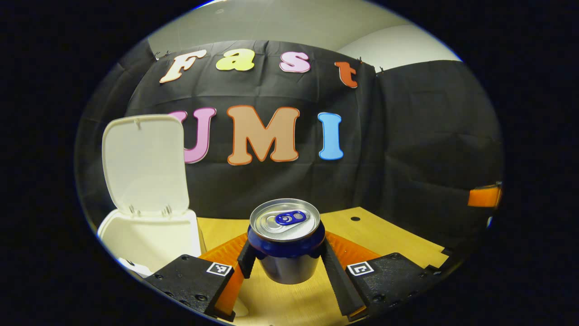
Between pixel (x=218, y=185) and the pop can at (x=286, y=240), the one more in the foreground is the pop can at (x=286, y=240).
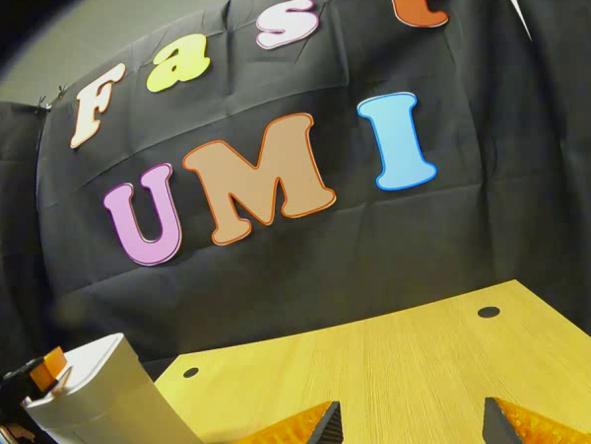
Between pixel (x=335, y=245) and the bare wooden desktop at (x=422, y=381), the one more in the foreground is the bare wooden desktop at (x=422, y=381).
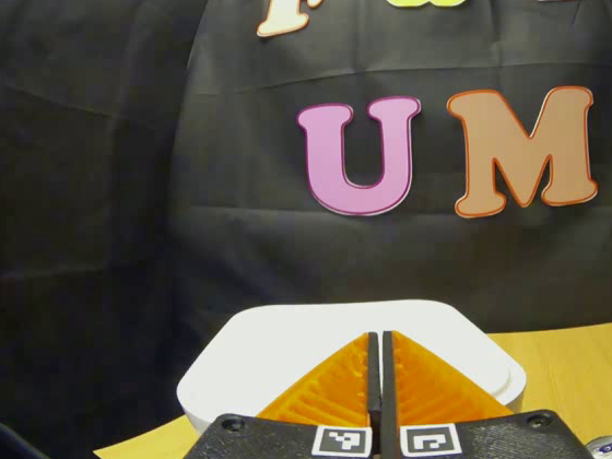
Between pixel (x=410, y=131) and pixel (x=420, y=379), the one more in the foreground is pixel (x=420, y=379).
